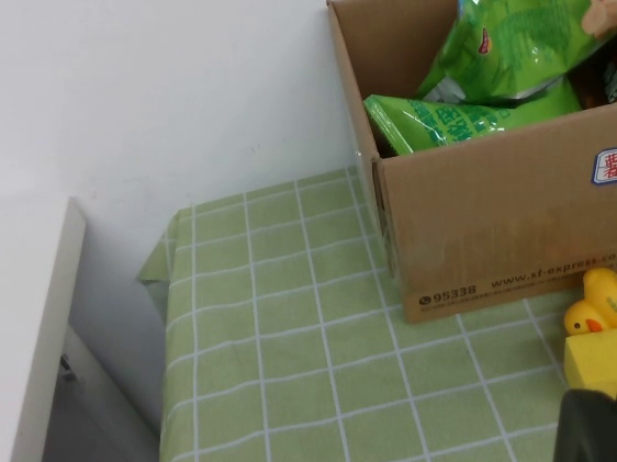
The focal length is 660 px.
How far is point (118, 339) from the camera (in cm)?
81.0
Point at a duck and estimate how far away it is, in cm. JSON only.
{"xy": [610, 305], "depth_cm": 43.9}
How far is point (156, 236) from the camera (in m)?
0.710
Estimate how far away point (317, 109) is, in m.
0.632
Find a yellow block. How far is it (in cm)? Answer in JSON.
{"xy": [601, 360], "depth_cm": 41.1}
